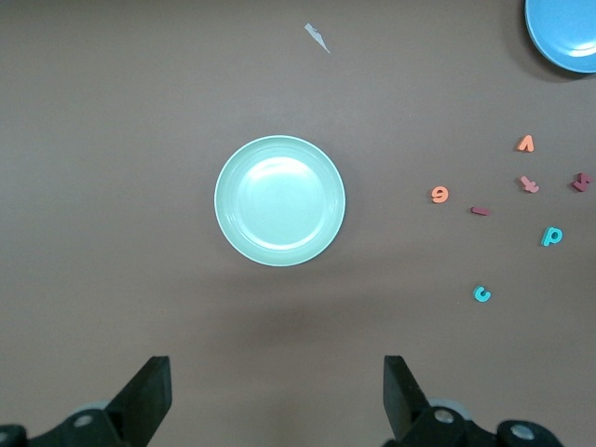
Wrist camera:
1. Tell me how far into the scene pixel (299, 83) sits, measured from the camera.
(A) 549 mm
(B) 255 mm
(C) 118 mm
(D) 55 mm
A
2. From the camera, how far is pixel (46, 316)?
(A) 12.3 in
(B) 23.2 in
B
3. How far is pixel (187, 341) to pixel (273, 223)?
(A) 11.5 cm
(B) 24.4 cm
B
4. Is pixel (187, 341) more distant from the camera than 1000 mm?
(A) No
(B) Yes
A
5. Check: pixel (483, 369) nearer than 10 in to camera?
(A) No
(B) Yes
A
